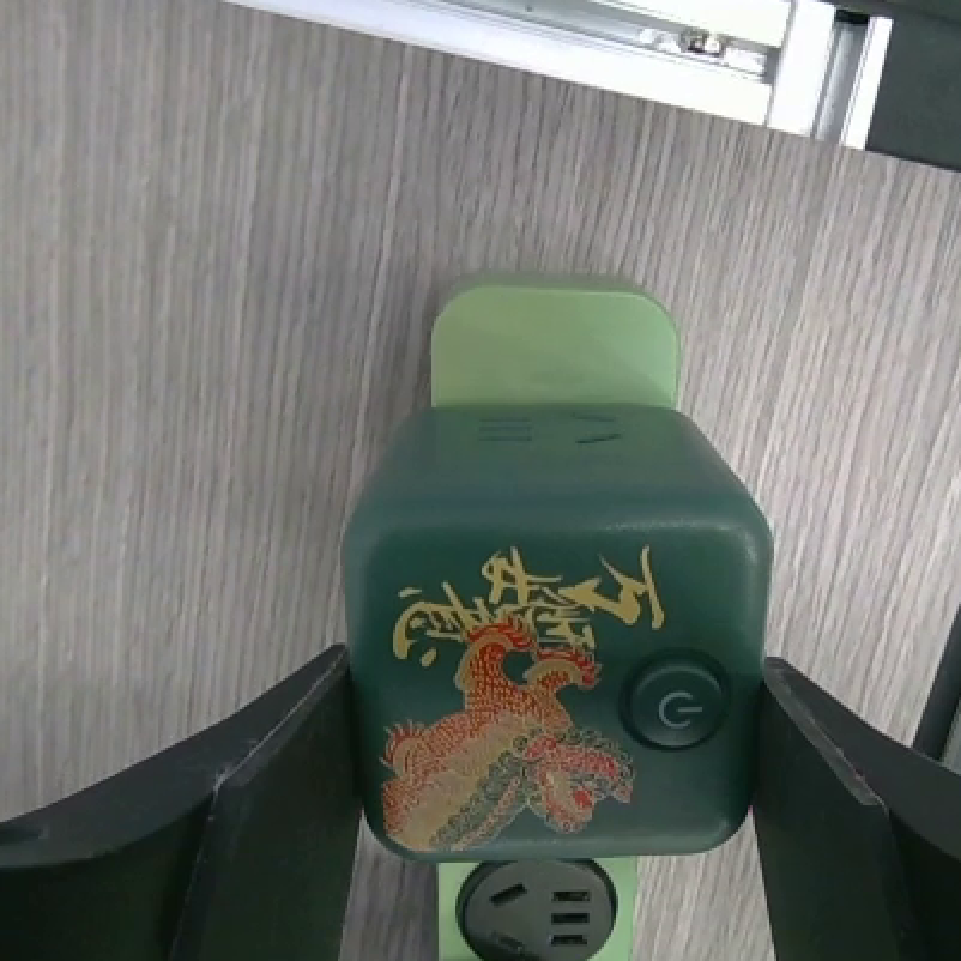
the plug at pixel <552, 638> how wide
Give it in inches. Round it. approximately 2in
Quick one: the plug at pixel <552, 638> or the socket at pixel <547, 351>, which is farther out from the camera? the socket
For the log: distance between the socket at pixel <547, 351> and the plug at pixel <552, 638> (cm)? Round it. approximately 7cm
